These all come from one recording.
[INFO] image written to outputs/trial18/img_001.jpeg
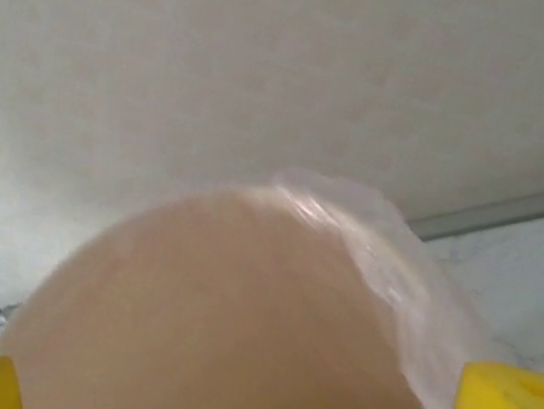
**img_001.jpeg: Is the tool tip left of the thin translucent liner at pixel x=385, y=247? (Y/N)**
Y.

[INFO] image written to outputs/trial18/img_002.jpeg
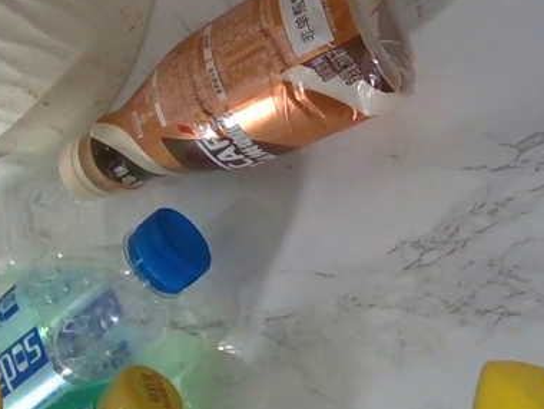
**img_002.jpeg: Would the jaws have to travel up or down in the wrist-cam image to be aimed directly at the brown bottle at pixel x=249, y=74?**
Up.

